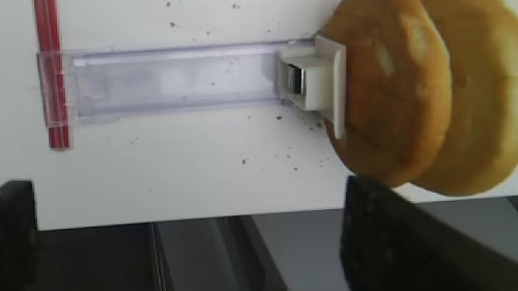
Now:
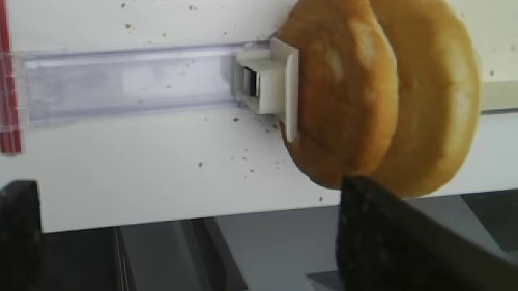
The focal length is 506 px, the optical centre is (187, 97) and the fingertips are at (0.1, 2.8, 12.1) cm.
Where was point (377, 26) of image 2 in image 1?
[428, 21]
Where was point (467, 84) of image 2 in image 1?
out of view
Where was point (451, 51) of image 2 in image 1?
[507, 45]
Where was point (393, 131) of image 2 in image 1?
[446, 127]
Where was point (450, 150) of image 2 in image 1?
[506, 147]
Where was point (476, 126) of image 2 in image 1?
out of view
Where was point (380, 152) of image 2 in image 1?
[434, 149]
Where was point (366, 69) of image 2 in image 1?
[417, 65]
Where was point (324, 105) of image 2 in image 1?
[374, 101]
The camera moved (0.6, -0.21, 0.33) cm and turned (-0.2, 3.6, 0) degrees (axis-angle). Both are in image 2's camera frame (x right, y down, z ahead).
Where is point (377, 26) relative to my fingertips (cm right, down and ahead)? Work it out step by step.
Same point in image 1: (428, 21)
Lens distortion: small, but there's too little parallax to triangulate reliably
Estimated depth ≈ 19.2 cm
Right of the camera = (x - centre x) · depth / focal length = (377 - 187) · 19.2 / 506 = 7.2 cm
Down from the camera = (y - centre y) · depth / focal length = (26 - 97) · 19.2 / 506 = -2.7 cm
Offset = (right, down, depth) - fingertips = (7.2, -2.7, 19.2) - (0.1, 2.8, 12.1) = (7.1, -5.5, 7.1) cm
Between the fingers? no
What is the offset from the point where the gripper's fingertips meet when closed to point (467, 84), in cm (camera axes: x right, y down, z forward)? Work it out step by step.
Same point in image 1: out of view, so can't triangulate
Estimated depth ≈ 18.3 cm
Right of the camera = (x - centre x) · depth / focal length = (467 - 187) · 18.3 / 506 = 10.1 cm
Down from the camera = (y - centre y) · depth / focal length = (84 - 97) · 18.3 / 506 = -0.5 cm
Offset = (right, down, depth) - fingertips = (10.1, -0.5, 18.3) - (0.1, 2.8, 12.1) = (10.0, -3.3, 6.2) cm
Between the fingers? no
